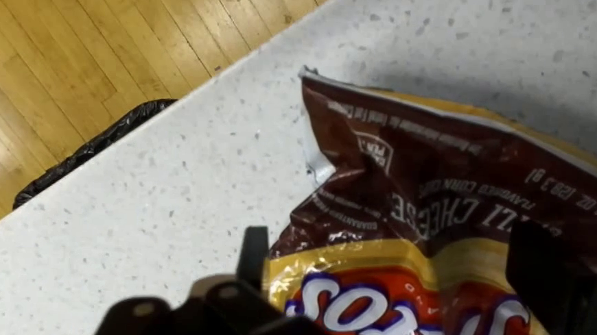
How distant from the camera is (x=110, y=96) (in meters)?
1.418

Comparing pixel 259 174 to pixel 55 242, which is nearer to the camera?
pixel 259 174

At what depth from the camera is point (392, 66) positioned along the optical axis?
0.184 meters

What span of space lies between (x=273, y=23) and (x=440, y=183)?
1.133 meters

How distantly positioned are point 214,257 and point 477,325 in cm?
12.3

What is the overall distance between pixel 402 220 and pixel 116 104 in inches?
54.40

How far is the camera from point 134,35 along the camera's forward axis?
1330mm

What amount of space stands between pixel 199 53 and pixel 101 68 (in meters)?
0.295

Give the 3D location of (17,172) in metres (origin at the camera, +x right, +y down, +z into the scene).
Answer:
(-0.895, 0.018, 1.601)

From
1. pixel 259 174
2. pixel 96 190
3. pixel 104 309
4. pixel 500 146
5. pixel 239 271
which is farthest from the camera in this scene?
pixel 104 309

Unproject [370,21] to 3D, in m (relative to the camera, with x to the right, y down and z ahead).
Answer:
(0.025, -0.051, 0.181)

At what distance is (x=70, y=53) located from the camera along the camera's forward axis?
1.391 m

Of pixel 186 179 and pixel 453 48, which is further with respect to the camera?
pixel 186 179

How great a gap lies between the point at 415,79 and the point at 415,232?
5.7cm

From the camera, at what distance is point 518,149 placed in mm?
152

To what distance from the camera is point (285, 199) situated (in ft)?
0.712

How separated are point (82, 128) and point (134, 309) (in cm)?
150.5

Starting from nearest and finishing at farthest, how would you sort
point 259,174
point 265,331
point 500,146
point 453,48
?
point 265,331 < point 500,146 < point 453,48 < point 259,174

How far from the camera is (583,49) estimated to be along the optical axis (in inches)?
6.59

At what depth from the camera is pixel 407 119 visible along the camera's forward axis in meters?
0.153

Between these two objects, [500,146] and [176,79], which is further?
[176,79]

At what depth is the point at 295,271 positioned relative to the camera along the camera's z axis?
0.184 m

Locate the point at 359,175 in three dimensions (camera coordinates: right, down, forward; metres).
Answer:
(0.020, 0.003, 0.167)
